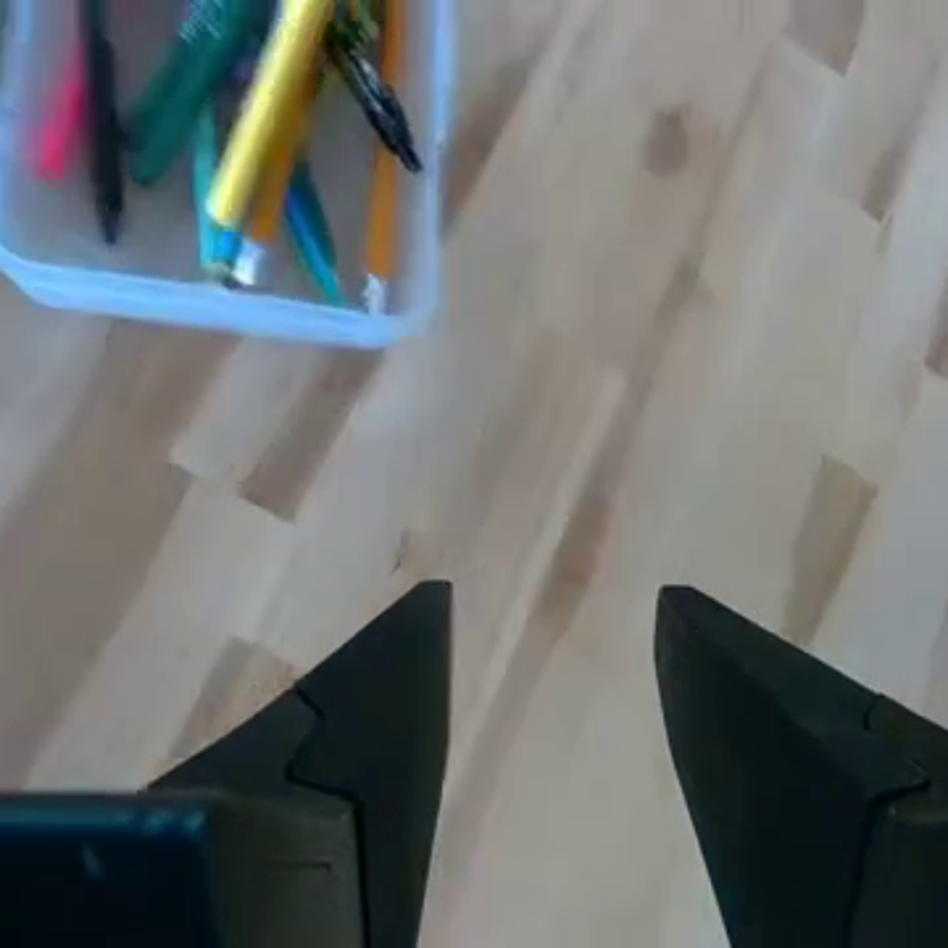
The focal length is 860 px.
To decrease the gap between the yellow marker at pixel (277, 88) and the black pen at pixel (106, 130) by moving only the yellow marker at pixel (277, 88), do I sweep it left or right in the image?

Left.

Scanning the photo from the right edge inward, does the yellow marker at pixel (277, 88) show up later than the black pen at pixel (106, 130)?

No.

